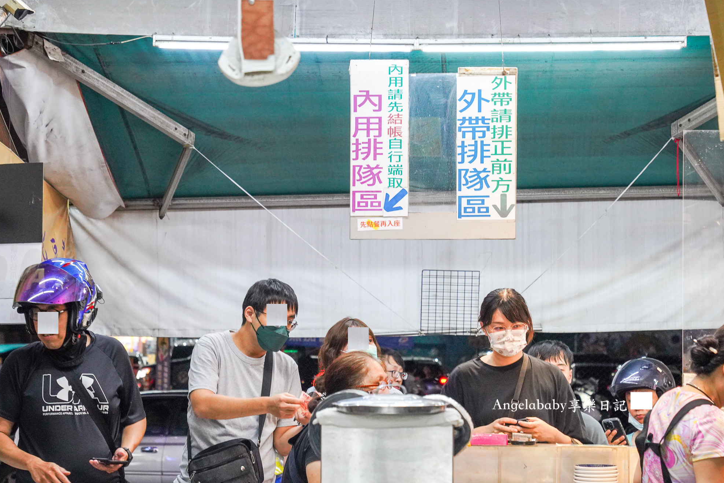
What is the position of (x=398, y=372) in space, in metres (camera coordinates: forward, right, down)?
(4.25, 0.22, 0.81)

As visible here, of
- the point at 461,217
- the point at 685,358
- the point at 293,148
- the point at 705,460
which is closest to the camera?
the point at 705,460

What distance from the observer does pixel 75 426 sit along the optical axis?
285 centimetres

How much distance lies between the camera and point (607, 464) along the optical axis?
2857 millimetres

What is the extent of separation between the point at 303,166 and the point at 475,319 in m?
1.79

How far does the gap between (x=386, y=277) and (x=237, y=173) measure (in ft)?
4.64

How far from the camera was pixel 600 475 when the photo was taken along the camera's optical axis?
9.07 ft

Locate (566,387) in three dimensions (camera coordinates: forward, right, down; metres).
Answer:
(3.33, 1.00, 0.71)

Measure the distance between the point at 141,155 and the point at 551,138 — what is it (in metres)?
2.94

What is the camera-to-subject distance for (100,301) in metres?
4.09

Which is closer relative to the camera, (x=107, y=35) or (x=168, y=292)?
(x=107, y=35)

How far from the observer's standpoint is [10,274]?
11.6 ft

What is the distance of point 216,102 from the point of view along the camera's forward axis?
452 centimetres

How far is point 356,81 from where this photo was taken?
3768 millimetres

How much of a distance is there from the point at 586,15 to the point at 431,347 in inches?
148

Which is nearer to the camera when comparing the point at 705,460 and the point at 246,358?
the point at 705,460

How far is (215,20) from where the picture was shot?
3.93 m

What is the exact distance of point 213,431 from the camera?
3.21 metres

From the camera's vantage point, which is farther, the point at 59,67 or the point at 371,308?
the point at 371,308

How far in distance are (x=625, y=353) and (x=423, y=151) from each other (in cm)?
437

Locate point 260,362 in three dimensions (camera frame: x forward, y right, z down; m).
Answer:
(3.39, -0.51, 0.60)

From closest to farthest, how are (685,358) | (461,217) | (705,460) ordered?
(705,460)
(685,358)
(461,217)

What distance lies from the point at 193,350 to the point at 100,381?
50cm
